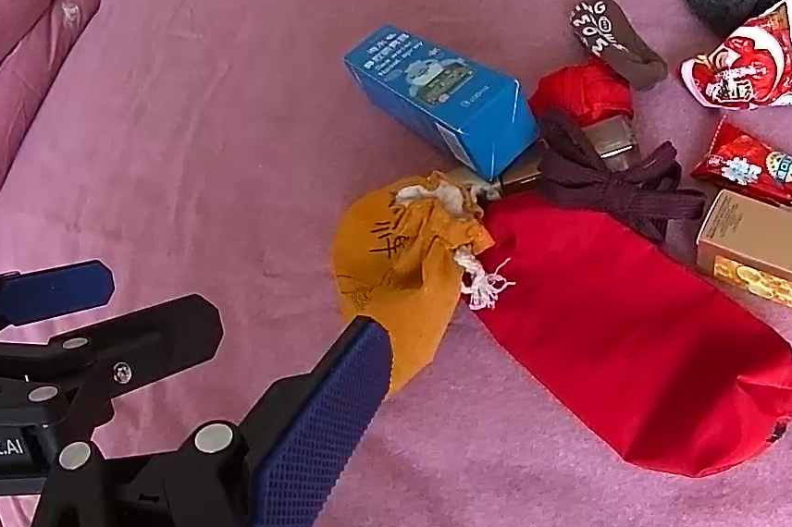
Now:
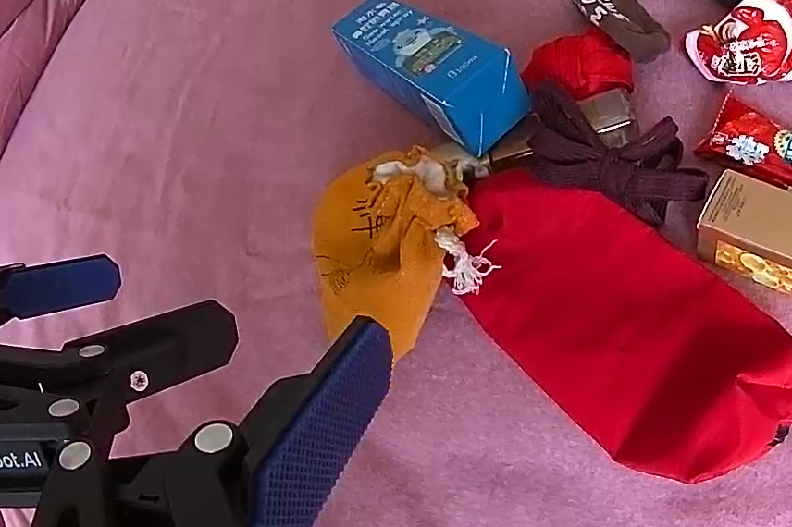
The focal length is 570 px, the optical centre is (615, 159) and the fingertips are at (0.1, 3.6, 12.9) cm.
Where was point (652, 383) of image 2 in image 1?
[657, 387]
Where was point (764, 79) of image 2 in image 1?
[756, 105]
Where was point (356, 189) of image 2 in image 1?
[377, 212]
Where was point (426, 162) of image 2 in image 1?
[445, 186]
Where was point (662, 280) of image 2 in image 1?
[664, 292]
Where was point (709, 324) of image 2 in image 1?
[709, 331]
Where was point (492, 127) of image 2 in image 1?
[503, 153]
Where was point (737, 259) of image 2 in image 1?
[734, 272]
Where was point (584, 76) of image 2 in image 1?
[587, 104]
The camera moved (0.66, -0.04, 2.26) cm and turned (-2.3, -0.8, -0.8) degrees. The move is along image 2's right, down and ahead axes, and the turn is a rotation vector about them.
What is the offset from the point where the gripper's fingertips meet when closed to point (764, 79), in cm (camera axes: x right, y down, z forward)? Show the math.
Match in image 1: (756, 105)
Lens distortion: small
With the camera's turn undone = (756, 105) rotated by (2.3, 0.8, 0.8) degrees = (766, 84)
Parallax in y = 84 − 79 = 5 px, too small to triangulate
Estimated depth ≈ 34.2 cm
Right of the camera ≈ 9.3 cm
Down from the camera ≈ -4.9 cm
Offset = (right, down, depth) − fingertips = (9.3, -4.9, 34.2) − (0.1, 3.6, 12.9) = (9.2, -8.5, 21.3) cm
Between the fingers? no
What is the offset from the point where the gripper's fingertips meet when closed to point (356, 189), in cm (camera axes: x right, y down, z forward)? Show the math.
Match in image 1: (377, 212)
Lens distortion: too large to triangulate
Estimated depth ≈ 29.9 cm
Right of the camera ≈ -14.6 cm
Down from the camera ≈ 1.7 cm
Offset = (right, down, depth) − fingertips = (-14.6, 1.7, 29.9) − (0.1, 3.6, 12.9) = (-14.7, -1.9, 17.0) cm
Between the fingers? no
